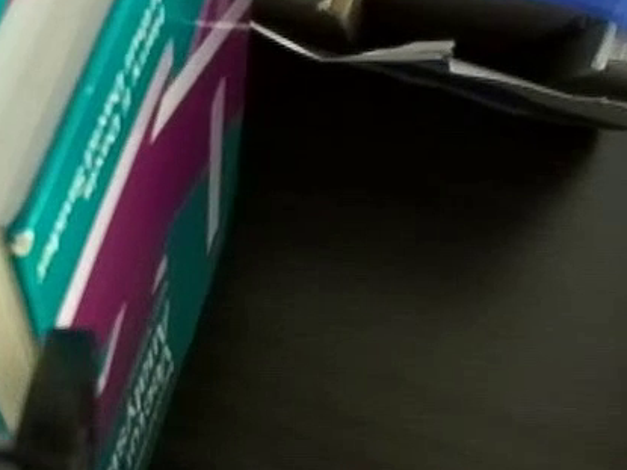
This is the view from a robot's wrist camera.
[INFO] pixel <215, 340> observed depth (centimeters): 54.0
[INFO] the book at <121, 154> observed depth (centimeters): 21.7
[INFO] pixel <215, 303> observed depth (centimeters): 54.3
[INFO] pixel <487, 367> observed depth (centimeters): 54.8
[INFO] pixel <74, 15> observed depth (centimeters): 18.8
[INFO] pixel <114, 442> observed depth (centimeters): 30.6
